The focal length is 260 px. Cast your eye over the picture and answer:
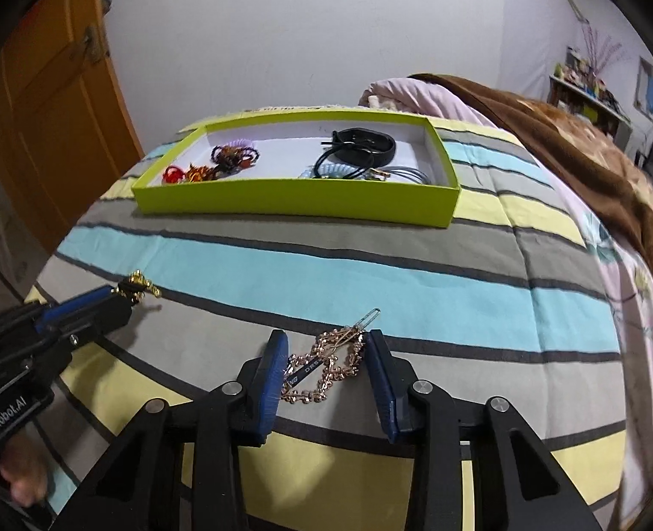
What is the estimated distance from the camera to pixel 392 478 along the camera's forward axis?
82 millimetres

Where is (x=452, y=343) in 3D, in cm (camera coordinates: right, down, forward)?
(6.5, 4.0, 12.0)

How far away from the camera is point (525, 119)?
392mm

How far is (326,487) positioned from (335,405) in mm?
40

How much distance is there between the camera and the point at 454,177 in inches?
6.34

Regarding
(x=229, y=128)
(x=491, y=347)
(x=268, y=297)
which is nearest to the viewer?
(x=491, y=347)

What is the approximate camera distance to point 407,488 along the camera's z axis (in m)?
0.078

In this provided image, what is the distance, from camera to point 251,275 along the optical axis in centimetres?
15.9

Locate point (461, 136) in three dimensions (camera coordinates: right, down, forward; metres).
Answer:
(0.175, -0.169, 0.280)

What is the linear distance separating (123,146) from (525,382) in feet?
3.952

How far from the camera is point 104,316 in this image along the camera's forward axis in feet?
0.315

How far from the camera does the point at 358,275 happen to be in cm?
15.3

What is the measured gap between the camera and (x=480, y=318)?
0.127 meters

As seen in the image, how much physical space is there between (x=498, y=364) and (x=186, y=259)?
0.210 meters

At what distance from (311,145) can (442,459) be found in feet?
0.946

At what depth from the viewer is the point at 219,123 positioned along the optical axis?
11.20 inches

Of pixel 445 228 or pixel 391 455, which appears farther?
pixel 445 228

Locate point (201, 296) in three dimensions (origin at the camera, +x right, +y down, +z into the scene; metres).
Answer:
(-0.078, 0.019, 0.150)

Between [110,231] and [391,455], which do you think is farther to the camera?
[110,231]

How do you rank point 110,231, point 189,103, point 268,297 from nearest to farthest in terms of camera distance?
point 268,297 < point 110,231 < point 189,103

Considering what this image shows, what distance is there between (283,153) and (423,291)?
0.668 feet

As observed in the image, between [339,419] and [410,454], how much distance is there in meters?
0.037

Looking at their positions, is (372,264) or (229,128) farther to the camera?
(229,128)
